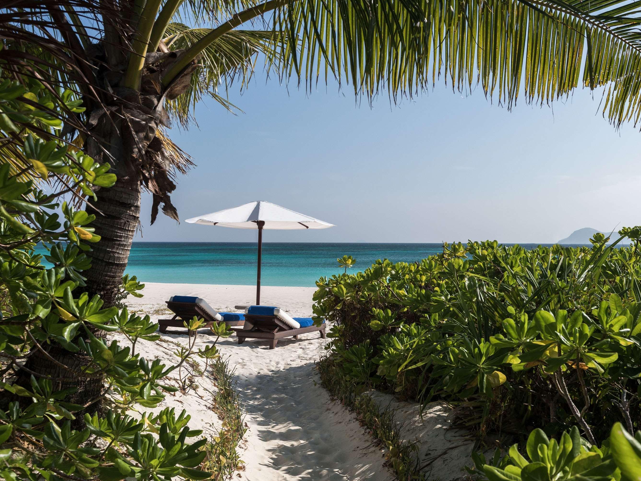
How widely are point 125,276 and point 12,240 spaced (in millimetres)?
523

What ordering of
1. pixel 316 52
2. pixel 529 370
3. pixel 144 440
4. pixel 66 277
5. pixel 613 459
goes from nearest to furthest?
pixel 613 459 < pixel 144 440 < pixel 529 370 < pixel 66 277 < pixel 316 52

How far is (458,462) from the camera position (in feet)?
8.61

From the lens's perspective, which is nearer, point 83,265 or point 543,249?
point 83,265

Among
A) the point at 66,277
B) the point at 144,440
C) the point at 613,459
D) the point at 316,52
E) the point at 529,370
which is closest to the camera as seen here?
the point at 613,459

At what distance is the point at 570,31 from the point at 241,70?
3.64 m

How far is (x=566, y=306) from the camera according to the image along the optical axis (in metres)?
2.08

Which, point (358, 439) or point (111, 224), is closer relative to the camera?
point (111, 224)

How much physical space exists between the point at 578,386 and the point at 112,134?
2.91 metres

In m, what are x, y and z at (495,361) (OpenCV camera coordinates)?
(0.61, 0.42, 1.50)

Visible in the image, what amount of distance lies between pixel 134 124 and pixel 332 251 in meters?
56.8

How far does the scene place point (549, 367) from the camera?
1.14 meters

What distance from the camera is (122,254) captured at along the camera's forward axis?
9.49 feet

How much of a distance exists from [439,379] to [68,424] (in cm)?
259

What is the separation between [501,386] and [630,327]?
989mm

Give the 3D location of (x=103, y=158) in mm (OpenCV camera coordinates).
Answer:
(-1240, -474, 2683)

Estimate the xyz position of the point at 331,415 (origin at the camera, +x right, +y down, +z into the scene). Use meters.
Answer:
(0.12, 1.80, 4.56)

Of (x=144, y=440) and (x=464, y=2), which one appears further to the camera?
(x=464, y=2)

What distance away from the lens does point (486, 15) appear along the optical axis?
3241mm

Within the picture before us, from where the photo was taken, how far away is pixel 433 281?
13.3ft

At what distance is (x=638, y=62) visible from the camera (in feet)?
10.7

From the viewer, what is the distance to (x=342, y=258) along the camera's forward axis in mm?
6033

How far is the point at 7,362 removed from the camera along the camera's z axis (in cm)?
328
